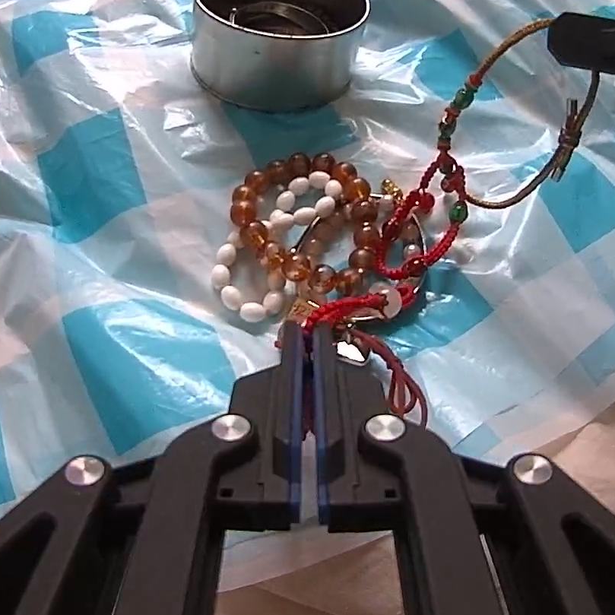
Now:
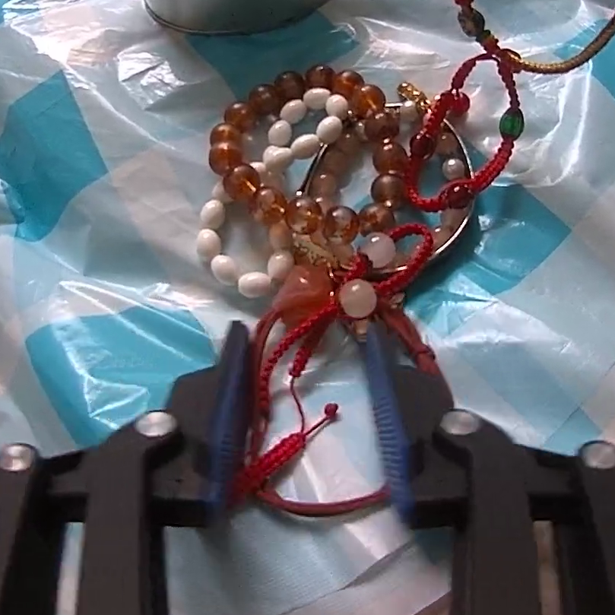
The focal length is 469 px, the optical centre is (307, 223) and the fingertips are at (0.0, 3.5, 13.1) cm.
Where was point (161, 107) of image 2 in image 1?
[195, 159]
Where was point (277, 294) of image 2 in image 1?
[268, 322]
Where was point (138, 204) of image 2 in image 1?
[168, 234]
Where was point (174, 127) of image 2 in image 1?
[203, 178]
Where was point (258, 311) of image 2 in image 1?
[252, 332]
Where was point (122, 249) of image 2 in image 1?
[149, 266]
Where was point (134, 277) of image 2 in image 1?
[155, 288]
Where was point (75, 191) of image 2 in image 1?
[117, 212]
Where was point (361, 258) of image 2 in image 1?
[335, 306]
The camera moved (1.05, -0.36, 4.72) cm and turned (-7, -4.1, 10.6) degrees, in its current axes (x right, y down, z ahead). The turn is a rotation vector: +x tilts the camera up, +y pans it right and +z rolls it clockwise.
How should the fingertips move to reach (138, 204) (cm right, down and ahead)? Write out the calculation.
Same point in image 1: (168, 234)
Lens distortion: small
Corrected for the turn = (168, 234) rotated by (7, 4.1, -10.6) degrees = (203, 199)
Disparity in x = 203 − 138 = 65 px
Pixels from centre = 203 − 307 = -104 px
Depth = (focal length × move right − pixels from centre × move ahead) ÷ disparity = (469 × 1.05 − (-104) × 4.72) ÷ 65 = (492.45 − (-490.88)) ÷ 65 = 983.33 ÷ 65 = 15.1 cm
Right of the camera ≈ -5.7 cm
Down from the camera ≈ -0.6 cm
Offset = (right, down, depth) − fingertips = (-5.7, -0.6, 15.1) − (0.0, 3.5, 13.1) = (-5.7, -4.1, 2.0) cm
If I closed now, would that point be between the fingertips? no
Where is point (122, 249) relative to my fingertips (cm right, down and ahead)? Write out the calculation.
Same point in image 1: (149, 266)
Lens distortion: small
Corrected for the turn = (149, 266) rotated by (7, 4.1, -10.6) degrees = (191, 233)
Disparity in x = 191 − 122 = 69 px
Pixels from centre = 191 − 307 = -116 px
Depth = (focal length × move right − pixels from centre × move ahead) ÷ disparity = (469 × 1.05 − (-116) × 4.72) ÷ 69 = (492.45 − (-547.52)) ÷ 69 = 1039.97 ÷ 69 = 15.1 cm
Right of the camera ≈ -6.3 cm
Down from the camera ≈ 0.9 cm
Offset = (right, down, depth) − fingertips = (-6.3, 0.9, 15.1) − (0.0, 3.5, 13.1) = (-6.3, -2.6, 2.0) cm
If I closed now, would that point be between the fingertips? no
